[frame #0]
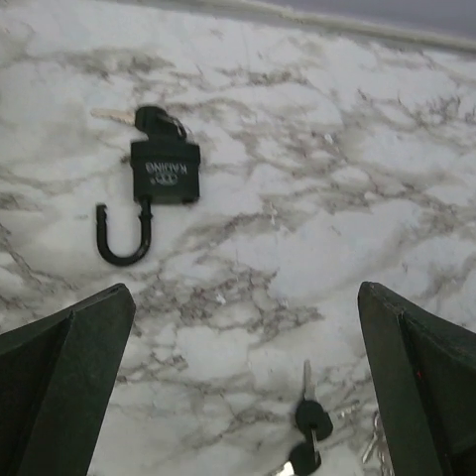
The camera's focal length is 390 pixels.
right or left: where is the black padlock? Left.
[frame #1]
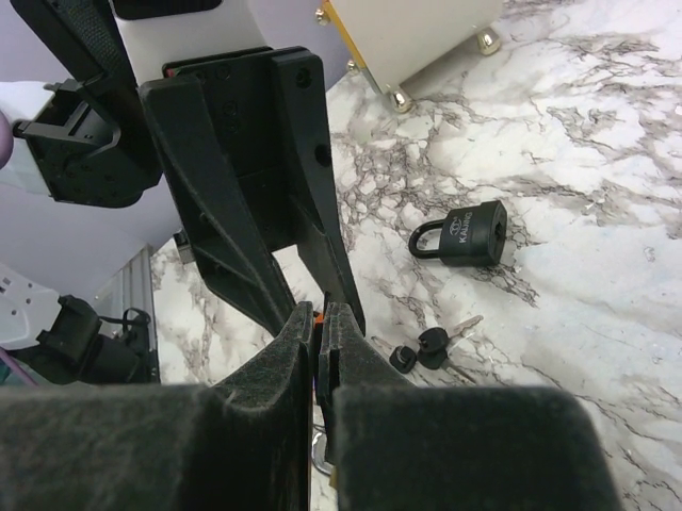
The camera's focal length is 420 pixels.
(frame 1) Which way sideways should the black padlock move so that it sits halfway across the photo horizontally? Left.
